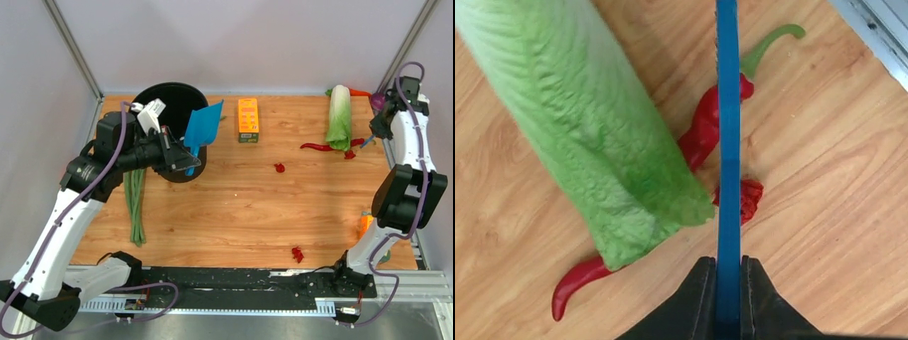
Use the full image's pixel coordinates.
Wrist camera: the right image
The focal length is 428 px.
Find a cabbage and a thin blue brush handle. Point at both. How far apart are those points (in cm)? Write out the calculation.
Cabbage: at (569, 108), depth ≈ 24.4 cm
Thin blue brush handle: at (727, 127), depth ≈ 14.2 cm
Offset in the image plane ≈ 9.6 cm
Depth offset = 24.4 - 14.2 = 10.2 cm
Straight-line distance = sqrt(offset in the image plane^2 + depth offset^2) = sqrt(9.6^2 + 10.2^2) = 14.0 cm
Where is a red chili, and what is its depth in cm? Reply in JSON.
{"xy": [699, 135], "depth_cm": 29.8}
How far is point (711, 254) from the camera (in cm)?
33.1
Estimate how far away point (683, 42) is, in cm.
30.3
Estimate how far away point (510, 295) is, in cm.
36.3
